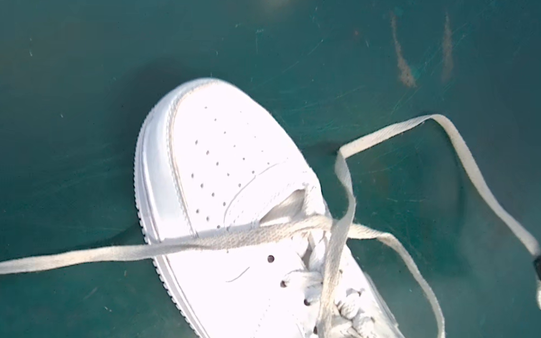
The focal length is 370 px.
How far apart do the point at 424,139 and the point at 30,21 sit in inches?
10.87

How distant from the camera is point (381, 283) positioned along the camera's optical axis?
270 millimetres

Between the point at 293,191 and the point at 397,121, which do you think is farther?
the point at 397,121

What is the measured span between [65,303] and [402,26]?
0.980 ft

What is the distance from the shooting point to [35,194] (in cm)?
20.1

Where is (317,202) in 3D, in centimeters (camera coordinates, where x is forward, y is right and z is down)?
(18.7, 2.3, 1.7)

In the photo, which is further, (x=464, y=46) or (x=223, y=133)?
(x=464, y=46)

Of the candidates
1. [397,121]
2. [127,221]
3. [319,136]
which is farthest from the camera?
[397,121]

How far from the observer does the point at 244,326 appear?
180mm

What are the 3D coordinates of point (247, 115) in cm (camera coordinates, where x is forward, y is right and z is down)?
(19.9, -1.3, -2.4)

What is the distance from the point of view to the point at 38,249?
0.643 feet

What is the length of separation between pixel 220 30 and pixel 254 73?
3.4cm

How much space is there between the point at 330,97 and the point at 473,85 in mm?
132

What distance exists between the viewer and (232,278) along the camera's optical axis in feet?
0.592

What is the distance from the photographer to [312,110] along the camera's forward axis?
0.898 feet

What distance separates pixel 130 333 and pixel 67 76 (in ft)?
0.478

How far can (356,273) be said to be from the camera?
7.22 inches

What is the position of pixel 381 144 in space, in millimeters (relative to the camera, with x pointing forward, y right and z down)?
(290, 80, -14)

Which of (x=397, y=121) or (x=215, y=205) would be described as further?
(x=397, y=121)

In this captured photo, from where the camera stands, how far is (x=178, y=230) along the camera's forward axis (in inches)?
7.33

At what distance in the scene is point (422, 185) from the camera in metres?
0.297

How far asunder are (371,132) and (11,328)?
260 millimetres

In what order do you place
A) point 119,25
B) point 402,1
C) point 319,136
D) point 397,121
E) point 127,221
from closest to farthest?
point 127,221, point 119,25, point 319,136, point 397,121, point 402,1
